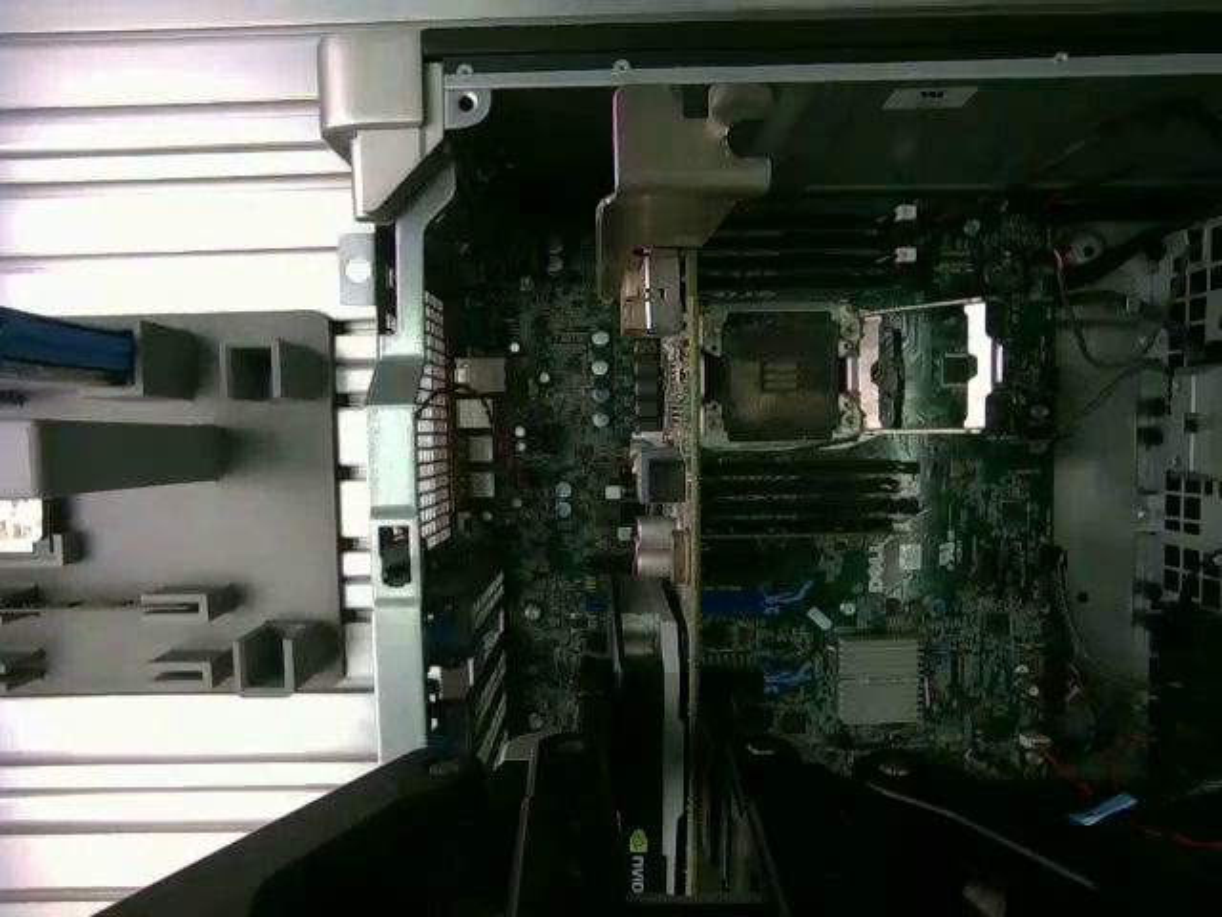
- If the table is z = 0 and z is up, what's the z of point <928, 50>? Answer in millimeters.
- About 163 millimetres.
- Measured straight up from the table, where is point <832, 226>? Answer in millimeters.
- About 18 millimetres.
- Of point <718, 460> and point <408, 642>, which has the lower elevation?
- Point <718, 460>.
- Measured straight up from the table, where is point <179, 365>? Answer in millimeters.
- About 17 millimetres.
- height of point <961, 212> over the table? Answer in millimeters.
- About 15 millimetres.
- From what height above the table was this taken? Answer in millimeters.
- About 406 millimetres.
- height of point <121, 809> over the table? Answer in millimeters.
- About 0 millimetres.
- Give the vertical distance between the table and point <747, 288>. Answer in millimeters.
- About 17 millimetres.
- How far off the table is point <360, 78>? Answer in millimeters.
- About 166 millimetres.
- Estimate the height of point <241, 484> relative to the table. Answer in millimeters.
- About 0 millimetres.
